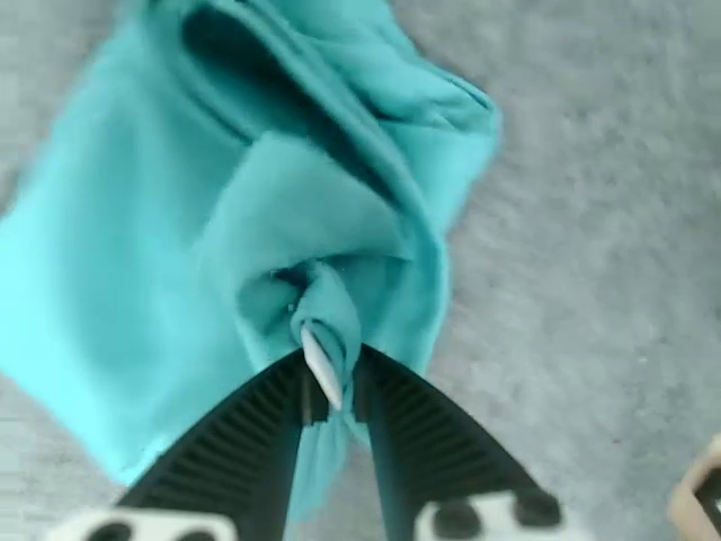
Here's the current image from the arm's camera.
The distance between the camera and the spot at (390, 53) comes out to 5 inches.
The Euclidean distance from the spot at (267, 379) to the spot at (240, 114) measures 3 inches.
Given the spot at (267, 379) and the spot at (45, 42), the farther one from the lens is the spot at (45, 42).
